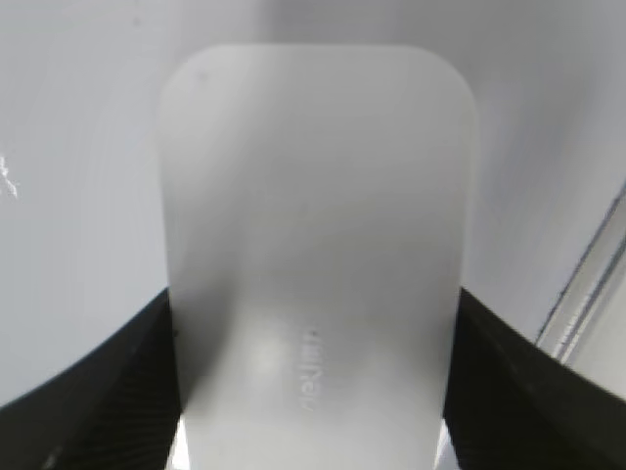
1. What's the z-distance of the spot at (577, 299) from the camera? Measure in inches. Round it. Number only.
9
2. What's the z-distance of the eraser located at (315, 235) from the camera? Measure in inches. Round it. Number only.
4
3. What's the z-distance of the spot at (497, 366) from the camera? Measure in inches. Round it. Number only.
3
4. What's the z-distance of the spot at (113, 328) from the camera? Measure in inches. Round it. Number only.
9
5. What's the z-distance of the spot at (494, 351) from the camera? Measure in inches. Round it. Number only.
3
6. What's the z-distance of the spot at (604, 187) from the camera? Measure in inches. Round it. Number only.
8
